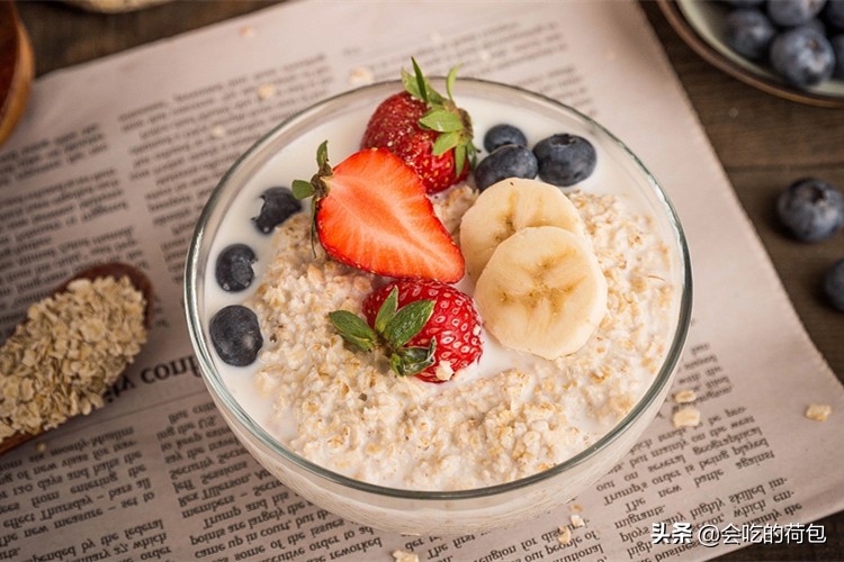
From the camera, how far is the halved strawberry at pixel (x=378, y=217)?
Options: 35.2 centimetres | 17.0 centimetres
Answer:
35.2 centimetres
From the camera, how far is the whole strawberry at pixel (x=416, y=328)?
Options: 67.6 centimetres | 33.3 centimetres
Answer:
33.3 centimetres
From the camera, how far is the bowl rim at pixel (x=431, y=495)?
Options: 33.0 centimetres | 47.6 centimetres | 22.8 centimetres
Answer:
33.0 centimetres
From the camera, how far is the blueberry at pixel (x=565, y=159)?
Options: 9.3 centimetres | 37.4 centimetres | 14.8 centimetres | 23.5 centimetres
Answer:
37.4 centimetres
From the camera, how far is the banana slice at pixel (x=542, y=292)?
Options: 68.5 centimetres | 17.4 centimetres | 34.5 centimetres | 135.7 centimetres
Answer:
34.5 centimetres
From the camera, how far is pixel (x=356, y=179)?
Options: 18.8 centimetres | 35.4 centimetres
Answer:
35.4 centimetres
